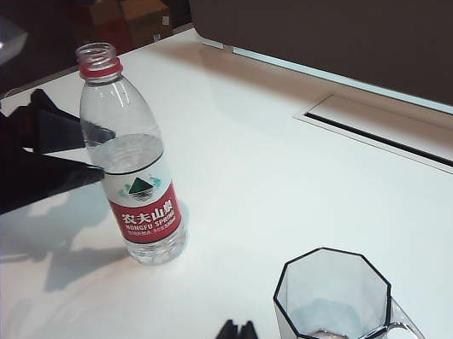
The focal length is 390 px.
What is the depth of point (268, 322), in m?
0.364
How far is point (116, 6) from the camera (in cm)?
258.5
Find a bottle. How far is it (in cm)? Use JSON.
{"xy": [121, 134], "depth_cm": 31.0}
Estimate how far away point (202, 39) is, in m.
0.967
